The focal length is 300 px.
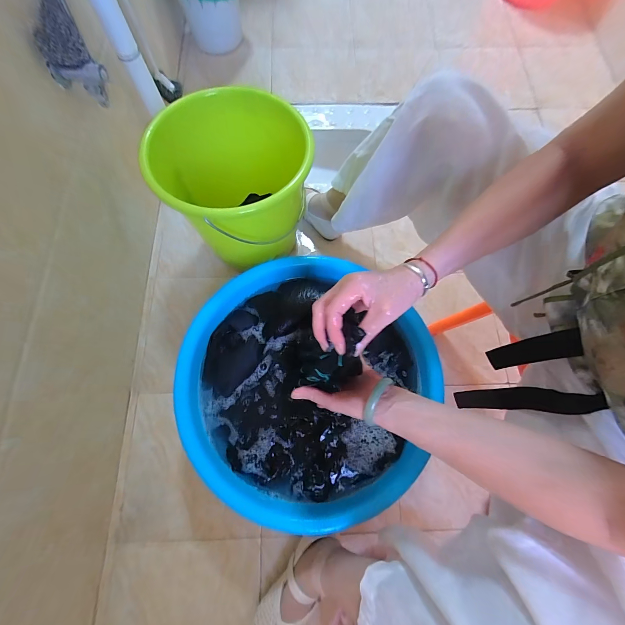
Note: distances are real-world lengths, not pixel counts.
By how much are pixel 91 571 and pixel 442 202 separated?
95.1cm

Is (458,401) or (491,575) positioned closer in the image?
(491,575)

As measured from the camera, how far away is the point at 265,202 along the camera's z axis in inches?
20.80

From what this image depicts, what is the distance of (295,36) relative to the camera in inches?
48.66

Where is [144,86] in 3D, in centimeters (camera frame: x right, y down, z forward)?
(-39.8, -53.7, 70.0)

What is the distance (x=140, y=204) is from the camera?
73.3 centimetres

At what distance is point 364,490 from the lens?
0.524 meters

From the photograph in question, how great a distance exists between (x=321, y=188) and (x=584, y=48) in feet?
3.680

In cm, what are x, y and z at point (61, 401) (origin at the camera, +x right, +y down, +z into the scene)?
(-43.3, 15.3, 50.8)

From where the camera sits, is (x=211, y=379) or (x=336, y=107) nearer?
(x=211, y=379)

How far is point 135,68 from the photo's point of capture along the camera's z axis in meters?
0.658

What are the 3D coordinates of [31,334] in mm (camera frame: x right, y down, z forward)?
(-430, 33, 452)

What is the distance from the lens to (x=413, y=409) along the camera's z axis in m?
0.355

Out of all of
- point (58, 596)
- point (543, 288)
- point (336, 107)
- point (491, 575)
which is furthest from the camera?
point (336, 107)

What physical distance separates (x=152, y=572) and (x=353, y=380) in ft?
1.990

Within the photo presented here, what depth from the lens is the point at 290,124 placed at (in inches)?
24.18

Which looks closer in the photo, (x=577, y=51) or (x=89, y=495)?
(x=89, y=495)

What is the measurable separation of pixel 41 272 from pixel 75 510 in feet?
1.376

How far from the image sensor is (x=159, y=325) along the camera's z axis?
2.350ft

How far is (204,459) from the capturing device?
1.731 ft

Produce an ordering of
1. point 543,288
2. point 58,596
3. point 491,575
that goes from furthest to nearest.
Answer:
point 58,596 > point 543,288 > point 491,575

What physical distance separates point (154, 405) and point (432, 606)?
64.4cm

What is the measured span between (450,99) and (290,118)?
326 mm
